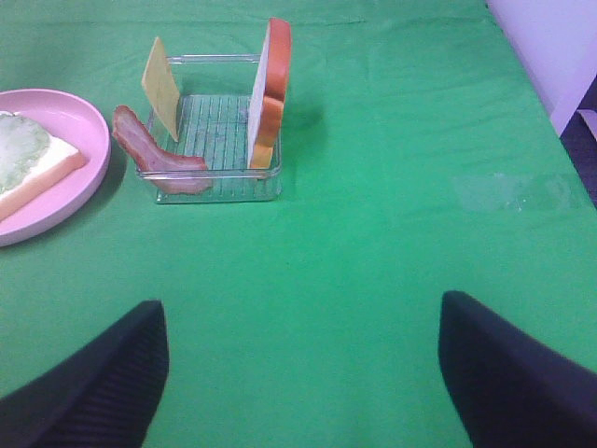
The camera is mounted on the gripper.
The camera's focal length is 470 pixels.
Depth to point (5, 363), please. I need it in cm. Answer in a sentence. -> The camera sees point (5, 363) at a depth of 35.9 centimetres.
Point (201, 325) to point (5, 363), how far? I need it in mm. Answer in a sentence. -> A straight line from point (201, 325) to point (5, 363) would be 149 millimetres long.
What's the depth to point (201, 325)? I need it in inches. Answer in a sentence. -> The depth of point (201, 325) is 15.0 inches.
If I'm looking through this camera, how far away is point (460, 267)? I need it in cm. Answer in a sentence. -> Point (460, 267) lies at roughly 41.9 centimetres from the camera.
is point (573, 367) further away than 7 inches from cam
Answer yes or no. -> No
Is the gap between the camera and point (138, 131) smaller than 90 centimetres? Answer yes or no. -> Yes
